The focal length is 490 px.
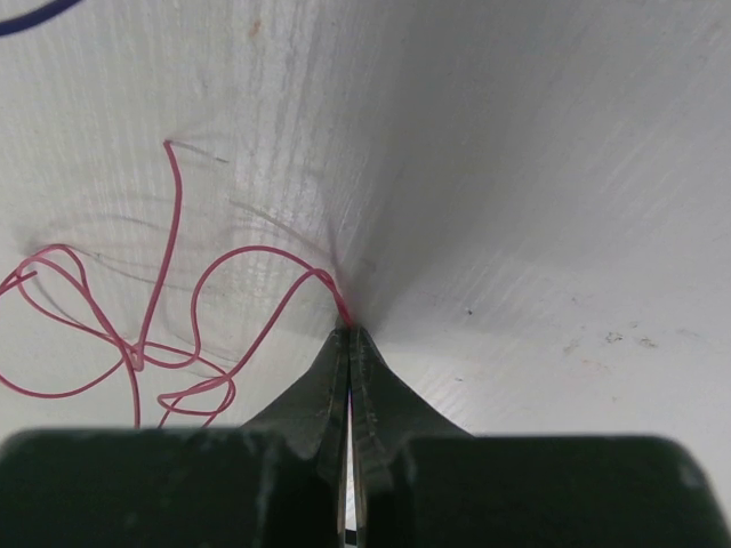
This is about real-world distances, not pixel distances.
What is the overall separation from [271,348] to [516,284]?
81mm

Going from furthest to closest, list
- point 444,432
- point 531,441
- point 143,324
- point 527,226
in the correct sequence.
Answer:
point 143,324, point 527,226, point 444,432, point 531,441

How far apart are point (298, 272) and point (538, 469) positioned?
0.103m

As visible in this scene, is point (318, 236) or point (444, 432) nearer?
point (444, 432)

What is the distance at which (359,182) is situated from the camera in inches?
4.09

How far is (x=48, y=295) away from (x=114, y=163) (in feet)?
0.228

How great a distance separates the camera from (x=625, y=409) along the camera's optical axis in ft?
0.541

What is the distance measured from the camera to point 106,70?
90 mm

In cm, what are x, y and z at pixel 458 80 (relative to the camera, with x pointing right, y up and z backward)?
(1.6, 3.4, -8.5)

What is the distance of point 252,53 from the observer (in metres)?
0.084

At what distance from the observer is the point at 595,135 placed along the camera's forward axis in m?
0.090

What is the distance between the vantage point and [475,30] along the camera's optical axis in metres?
0.078

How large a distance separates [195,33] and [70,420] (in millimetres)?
222

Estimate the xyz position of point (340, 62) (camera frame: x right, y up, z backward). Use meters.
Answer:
(-0.004, 0.037, -0.084)

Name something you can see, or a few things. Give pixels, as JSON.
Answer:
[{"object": "tangled red cable", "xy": [135, 360]}]

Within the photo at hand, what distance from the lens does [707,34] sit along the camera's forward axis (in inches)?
2.97

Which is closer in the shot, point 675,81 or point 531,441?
point 531,441

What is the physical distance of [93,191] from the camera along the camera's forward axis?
114mm
